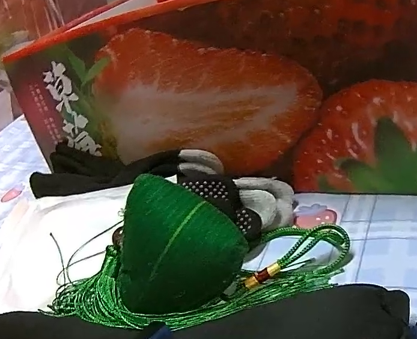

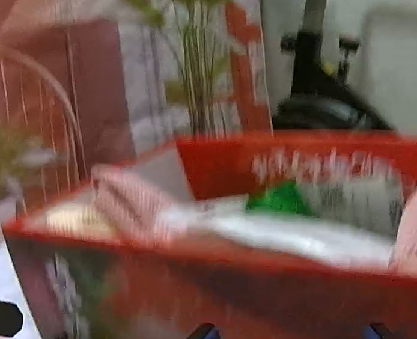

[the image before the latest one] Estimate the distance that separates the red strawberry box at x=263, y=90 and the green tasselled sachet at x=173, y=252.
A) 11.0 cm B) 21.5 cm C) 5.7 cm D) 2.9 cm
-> A
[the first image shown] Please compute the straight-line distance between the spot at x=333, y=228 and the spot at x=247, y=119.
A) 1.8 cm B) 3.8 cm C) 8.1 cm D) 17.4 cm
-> C
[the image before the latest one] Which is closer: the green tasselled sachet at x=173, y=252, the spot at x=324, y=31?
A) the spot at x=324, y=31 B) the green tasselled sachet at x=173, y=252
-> B
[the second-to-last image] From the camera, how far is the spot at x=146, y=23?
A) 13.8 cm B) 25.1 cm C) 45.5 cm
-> B
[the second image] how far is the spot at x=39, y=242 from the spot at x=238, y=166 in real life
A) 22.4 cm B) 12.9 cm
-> A
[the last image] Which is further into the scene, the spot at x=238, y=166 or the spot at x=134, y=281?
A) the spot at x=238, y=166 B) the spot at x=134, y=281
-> A
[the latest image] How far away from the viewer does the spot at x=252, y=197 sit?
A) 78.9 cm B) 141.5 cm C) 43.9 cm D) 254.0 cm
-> C
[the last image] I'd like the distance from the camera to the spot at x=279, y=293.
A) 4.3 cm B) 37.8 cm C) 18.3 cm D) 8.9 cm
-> C
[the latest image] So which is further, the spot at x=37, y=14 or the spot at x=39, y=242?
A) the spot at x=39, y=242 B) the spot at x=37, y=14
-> B
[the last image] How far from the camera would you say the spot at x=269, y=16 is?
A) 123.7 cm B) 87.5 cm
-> A
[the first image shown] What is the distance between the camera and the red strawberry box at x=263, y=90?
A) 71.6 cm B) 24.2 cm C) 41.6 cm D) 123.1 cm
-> B
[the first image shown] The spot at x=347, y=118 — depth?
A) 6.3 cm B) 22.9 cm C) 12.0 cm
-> B
